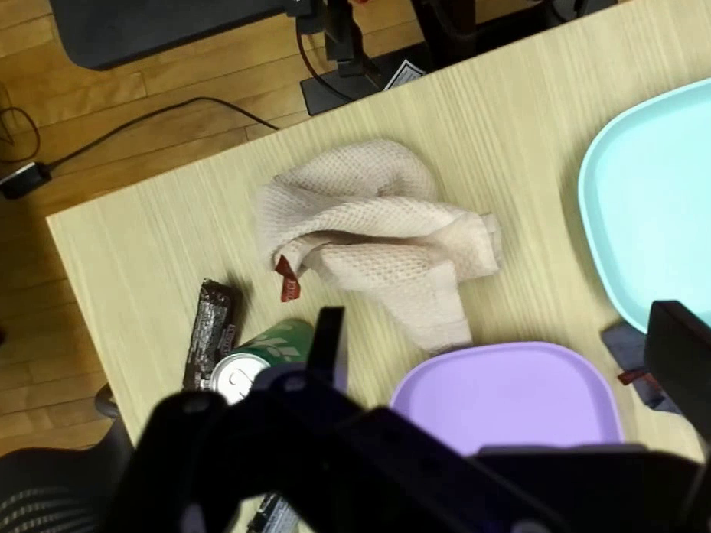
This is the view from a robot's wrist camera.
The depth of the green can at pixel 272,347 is 413 mm.
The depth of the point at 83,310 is 538 mm.
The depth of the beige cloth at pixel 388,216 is 387 mm.
